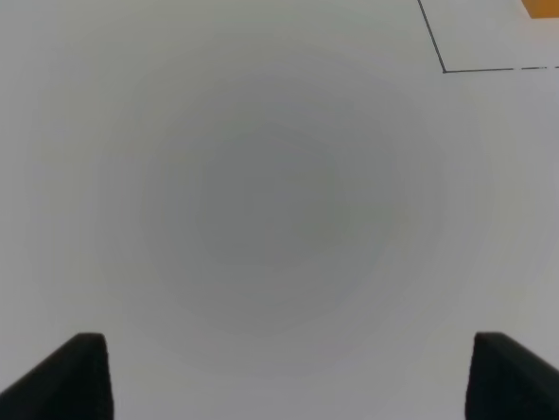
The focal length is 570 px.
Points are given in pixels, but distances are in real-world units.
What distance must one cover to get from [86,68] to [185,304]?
26.8 centimetres

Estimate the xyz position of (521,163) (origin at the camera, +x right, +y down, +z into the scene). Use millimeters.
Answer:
(195, -38, 467)

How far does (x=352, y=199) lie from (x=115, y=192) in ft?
0.593

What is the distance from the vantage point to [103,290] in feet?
1.262

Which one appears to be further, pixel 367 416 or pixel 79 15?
pixel 79 15

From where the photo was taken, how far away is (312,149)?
47.2 cm

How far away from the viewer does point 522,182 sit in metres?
0.454

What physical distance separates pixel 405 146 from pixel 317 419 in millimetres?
240

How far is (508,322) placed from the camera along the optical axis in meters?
0.377

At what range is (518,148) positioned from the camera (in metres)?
0.477

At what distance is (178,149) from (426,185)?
0.657 ft

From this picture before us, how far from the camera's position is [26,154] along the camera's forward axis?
18.12 inches

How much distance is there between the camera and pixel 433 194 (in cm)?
44.4

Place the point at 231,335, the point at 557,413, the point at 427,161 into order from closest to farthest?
the point at 557,413, the point at 231,335, the point at 427,161

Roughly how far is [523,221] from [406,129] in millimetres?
122

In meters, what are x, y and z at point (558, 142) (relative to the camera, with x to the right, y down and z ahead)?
(0.232, -0.056, 0.482)

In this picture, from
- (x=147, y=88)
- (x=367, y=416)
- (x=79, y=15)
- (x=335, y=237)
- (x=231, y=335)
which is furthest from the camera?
(x=79, y=15)

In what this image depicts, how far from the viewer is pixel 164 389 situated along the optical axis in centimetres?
34.4

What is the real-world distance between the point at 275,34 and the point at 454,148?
213 millimetres

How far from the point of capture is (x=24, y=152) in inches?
18.15

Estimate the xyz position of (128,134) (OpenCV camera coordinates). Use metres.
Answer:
(-0.126, -0.062, 0.478)

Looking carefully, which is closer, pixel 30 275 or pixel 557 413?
pixel 557 413

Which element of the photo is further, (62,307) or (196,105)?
(196,105)
